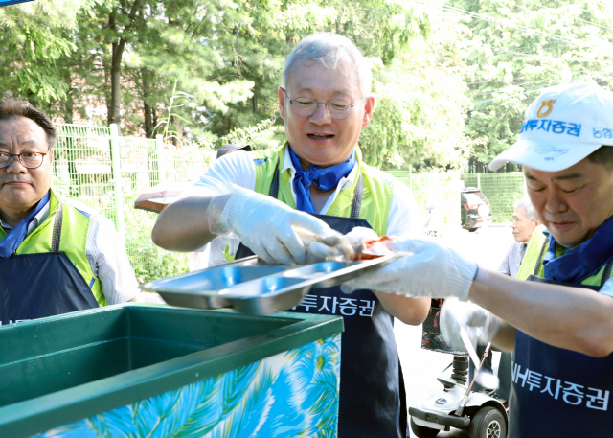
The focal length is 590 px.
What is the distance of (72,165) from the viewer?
22.1 ft

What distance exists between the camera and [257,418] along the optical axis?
42.7 inches

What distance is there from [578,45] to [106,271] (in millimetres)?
28689

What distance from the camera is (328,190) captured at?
191cm

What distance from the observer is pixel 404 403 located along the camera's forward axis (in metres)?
1.91

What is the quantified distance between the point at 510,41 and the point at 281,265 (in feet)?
96.8

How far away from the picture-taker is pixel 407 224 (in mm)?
1835

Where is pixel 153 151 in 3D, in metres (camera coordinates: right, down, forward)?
(-2.14, -0.94, 8.27)

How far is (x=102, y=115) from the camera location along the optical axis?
13734 mm

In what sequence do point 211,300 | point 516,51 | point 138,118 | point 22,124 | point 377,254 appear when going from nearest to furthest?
1. point 211,300
2. point 377,254
3. point 22,124
4. point 138,118
5. point 516,51

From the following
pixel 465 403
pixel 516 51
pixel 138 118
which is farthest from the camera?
pixel 516 51

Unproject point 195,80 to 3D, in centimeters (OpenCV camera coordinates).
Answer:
(-231, -288, 1230)

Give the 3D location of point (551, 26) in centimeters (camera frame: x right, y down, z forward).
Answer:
(1135, -893, 2734)

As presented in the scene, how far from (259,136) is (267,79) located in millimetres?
2659

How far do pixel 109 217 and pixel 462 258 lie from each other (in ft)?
22.2

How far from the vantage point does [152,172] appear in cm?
828

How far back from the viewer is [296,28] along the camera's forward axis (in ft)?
44.8

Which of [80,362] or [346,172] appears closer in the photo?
[80,362]

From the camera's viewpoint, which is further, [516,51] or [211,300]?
[516,51]

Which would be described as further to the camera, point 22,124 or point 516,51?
point 516,51

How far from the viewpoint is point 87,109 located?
43.5ft

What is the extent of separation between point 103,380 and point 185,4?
13.0 metres

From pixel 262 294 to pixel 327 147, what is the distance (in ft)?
3.02
